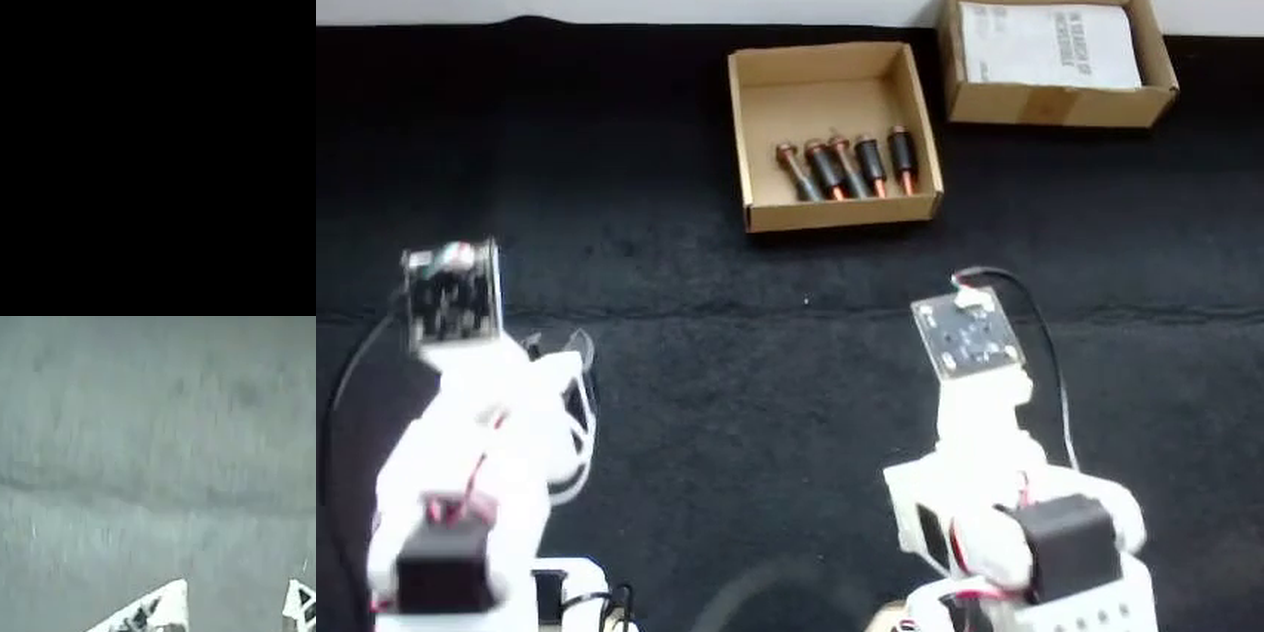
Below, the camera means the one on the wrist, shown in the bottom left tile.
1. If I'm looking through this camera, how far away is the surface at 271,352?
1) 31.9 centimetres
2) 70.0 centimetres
1
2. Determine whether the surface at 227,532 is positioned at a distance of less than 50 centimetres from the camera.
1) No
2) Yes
2
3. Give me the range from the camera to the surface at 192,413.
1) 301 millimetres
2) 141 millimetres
1
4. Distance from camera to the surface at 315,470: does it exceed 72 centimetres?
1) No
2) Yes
1
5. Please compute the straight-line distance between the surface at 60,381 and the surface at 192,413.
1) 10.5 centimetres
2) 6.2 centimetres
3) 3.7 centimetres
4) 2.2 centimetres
2
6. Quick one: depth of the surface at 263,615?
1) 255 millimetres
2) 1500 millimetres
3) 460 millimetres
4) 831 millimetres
1
